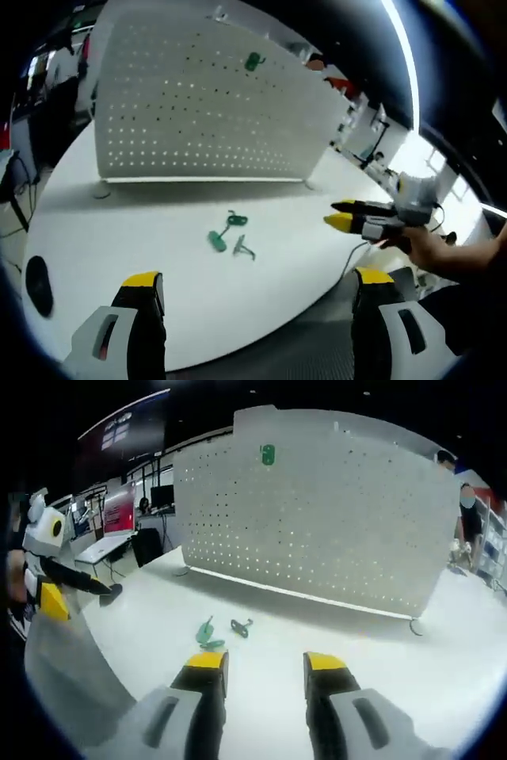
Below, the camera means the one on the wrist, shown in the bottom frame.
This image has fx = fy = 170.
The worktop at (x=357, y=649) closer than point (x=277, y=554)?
yep

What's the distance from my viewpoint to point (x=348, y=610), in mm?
347 millimeters

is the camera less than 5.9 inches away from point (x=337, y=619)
nope

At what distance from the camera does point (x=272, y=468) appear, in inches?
11.0 inches

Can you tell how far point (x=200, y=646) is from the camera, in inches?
10.3 inches

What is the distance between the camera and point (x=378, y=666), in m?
0.211 meters

